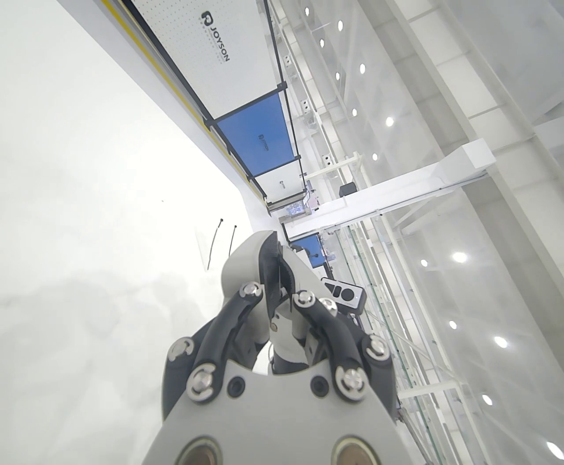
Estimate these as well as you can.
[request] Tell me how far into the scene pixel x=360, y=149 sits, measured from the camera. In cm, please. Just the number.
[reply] 457.7
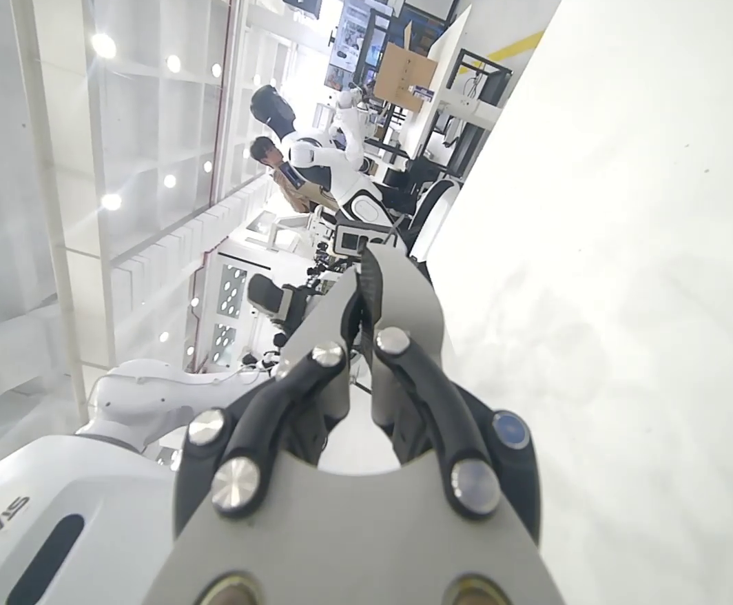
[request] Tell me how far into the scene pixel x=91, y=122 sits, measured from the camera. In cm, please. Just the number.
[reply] 279.6
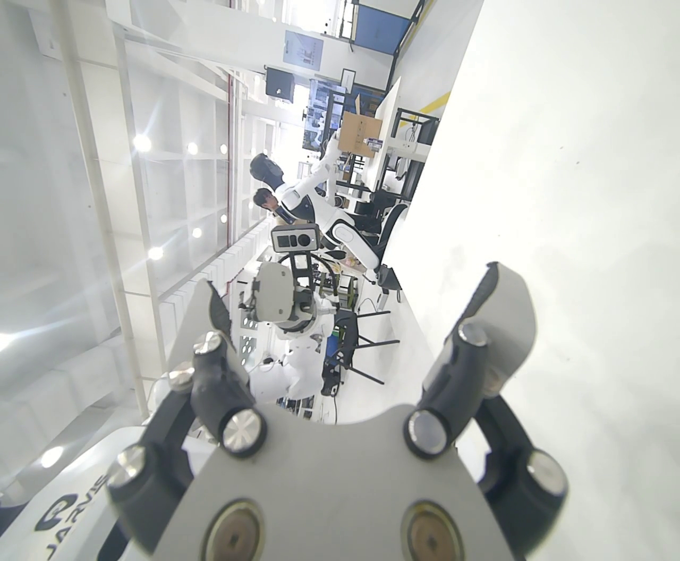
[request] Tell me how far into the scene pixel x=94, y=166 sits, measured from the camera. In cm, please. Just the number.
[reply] 288.4
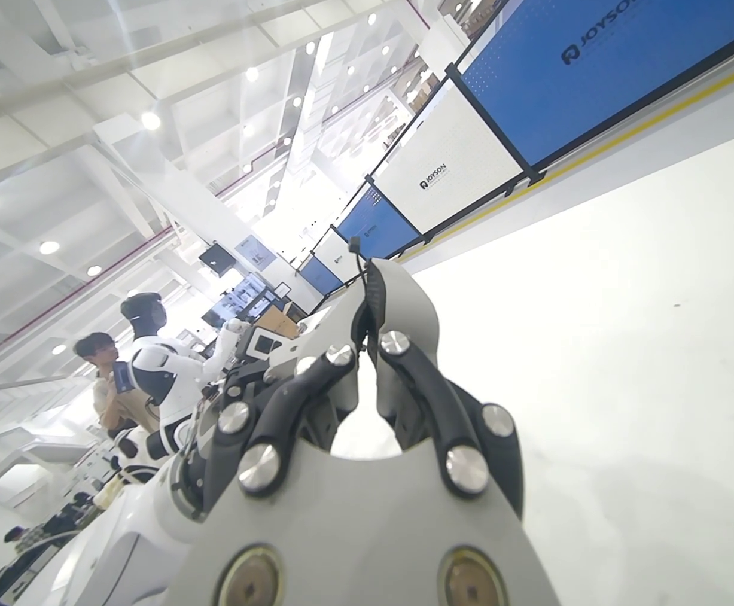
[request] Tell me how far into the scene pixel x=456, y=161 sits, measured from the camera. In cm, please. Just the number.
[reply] 230.9
